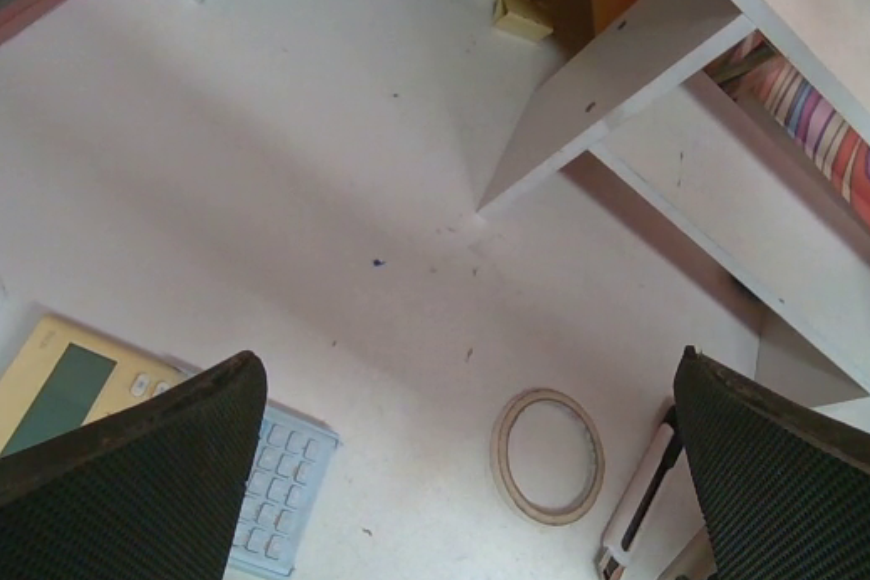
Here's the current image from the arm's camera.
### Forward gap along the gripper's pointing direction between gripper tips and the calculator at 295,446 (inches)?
3.1 in.

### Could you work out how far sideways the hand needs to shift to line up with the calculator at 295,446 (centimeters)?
Left by 9.5 cm.

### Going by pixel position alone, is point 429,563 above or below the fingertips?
Below.

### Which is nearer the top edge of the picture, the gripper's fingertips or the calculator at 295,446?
The gripper's fingertips.

